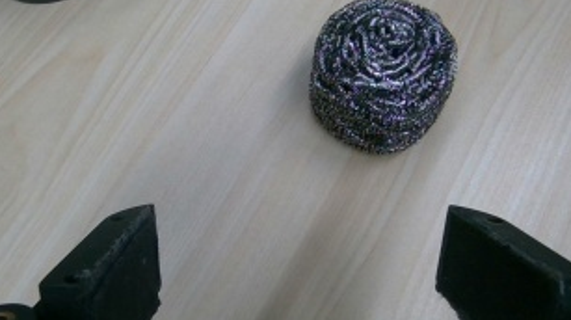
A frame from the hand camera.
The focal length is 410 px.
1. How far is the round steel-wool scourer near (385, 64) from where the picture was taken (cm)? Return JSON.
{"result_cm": 14.9}
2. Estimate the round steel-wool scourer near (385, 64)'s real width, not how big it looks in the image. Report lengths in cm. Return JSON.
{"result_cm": 5.4}
